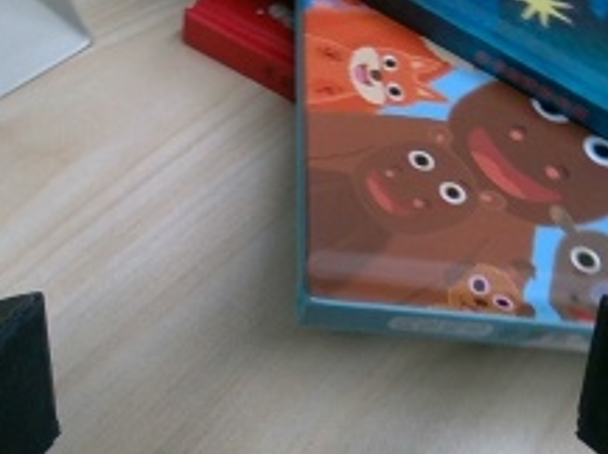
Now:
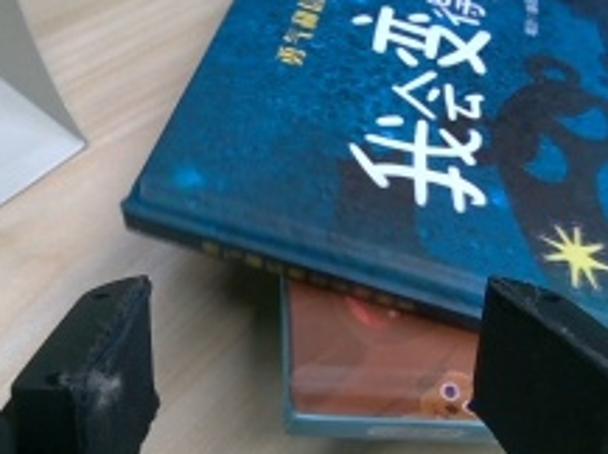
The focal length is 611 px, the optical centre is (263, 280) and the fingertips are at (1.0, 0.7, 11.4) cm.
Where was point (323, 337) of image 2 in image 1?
[343, 224]
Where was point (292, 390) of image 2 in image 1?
[308, 275]
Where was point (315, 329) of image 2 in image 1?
[334, 214]
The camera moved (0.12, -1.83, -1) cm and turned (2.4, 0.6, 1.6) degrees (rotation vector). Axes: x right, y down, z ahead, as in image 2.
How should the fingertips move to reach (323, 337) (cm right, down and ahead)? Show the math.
Match in image 1: (343, 224)
Lens distortion: small
With the camera's turn undone = (343, 224) rotated by (-2.4, -0.6, -1.6) degrees = (335, 248)
Disparity in y = 248 - 337 = -89 px
Pixels from centre = 248 - 280 = -32 px
Depth = (focal length * move down - pixels from centre * move ahead) / disparity = (611 * (-1.83) - (-32) * (-1)) / (-89) = (-1118.13 - 32) / (-89) = -1150.13 / (-89) = 12.9 cm
Right of the camera = (x - centre x) * depth / focal length = (323 - 263) * 12.9 / 611 = 1.3 cm
Down from the camera = (y - centre y) * depth / focal length = (337 - 280) * 12.9 / 611 = 1.2 cm
Offset = (right, down, depth) - fingertips = (1.3, 1.2, 12.9) - (1.0, 0.7, 11.4) = (0.3, 0.5, 1.5) cm
Between the fingers? maybe
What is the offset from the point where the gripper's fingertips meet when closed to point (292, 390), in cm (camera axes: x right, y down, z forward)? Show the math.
Match in image 1: (308, 275)
Lens distortion: small
With the camera's turn undone = (308, 275) rotated by (-2.4, -0.6, -1.6) degrees = (302, 299)
Disparity in y = 299 - 390 = -91 px
Pixels from centre = 299 - 280 = 19 px
Depth = (focal length * move down - pixels from centre * move ahead) / disparity = (611 * (-1.83) - 19 * (-1)) / (-91) = (-1118.13 - (-19)) / (-91) = -1099.13 / (-91) = 12.1 cm
Right of the camera = (x - centre x) * depth / focal length = (292 - 263) * 12.1 / 611 = 0.6 cm
Down from the camera = (y - centre y) * depth / focal length = (390 - 280) * 12.1 / 611 = 2.2 cm
Offset = (right, down, depth) - fingertips = (0.6, 2.2, 12.1) - (1.0, 0.7, 11.4) = (-0.4, 1.5, 0.7) cm
Between the fingers? maybe
